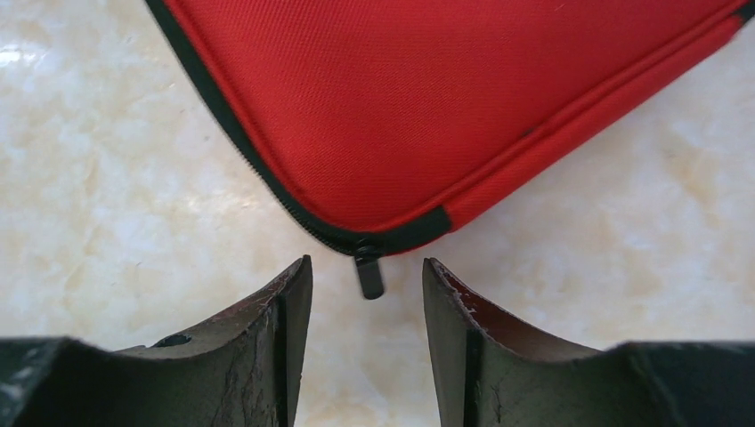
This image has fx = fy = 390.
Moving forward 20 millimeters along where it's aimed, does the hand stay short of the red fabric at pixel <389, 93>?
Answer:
Yes
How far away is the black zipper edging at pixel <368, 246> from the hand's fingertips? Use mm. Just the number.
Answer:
9
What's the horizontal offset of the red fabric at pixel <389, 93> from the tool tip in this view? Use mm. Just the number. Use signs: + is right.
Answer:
9
